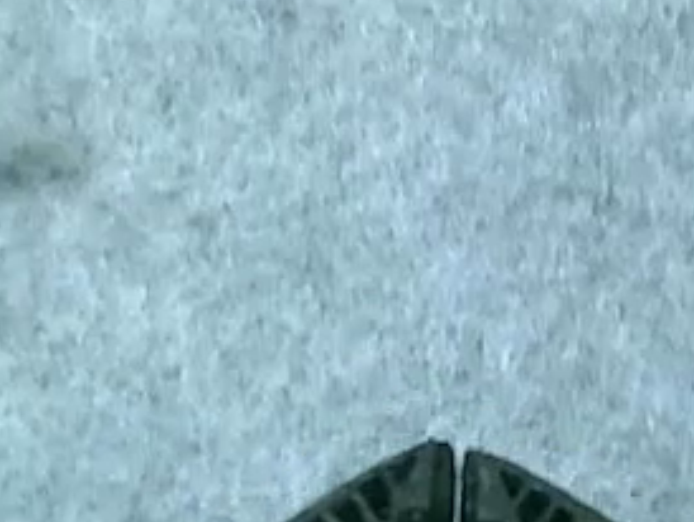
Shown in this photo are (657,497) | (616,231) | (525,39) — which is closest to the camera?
(657,497)

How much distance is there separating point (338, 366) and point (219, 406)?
1.9 centimetres

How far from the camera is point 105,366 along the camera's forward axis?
0.633ft

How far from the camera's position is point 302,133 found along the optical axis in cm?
20.7

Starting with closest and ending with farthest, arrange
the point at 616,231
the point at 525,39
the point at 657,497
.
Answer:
the point at 657,497, the point at 616,231, the point at 525,39

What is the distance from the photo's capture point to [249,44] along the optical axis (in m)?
0.22

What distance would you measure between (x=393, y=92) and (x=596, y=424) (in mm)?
73

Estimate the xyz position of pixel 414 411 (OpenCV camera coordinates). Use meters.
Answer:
(0.010, 0.023, 0.177)

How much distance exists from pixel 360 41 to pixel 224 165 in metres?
0.03

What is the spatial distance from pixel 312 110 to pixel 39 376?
64mm

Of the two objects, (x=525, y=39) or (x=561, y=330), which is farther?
(x=525, y=39)

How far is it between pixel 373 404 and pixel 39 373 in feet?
0.18

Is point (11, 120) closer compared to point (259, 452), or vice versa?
point (259, 452)

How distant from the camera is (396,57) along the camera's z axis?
210 mm

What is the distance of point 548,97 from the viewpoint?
0.20m

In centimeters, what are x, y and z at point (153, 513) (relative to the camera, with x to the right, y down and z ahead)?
(-2.9, 3.8, 17.9)

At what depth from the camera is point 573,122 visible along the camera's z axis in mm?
196

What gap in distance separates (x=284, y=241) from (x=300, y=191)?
0.01m

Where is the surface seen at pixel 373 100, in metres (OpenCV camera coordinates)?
(0.005, -0.029, 0.207)

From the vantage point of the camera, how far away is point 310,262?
0.636 ft

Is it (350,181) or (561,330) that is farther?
(350,181)

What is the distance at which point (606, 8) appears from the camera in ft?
0.67

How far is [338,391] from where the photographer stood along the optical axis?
18.2 centimetres
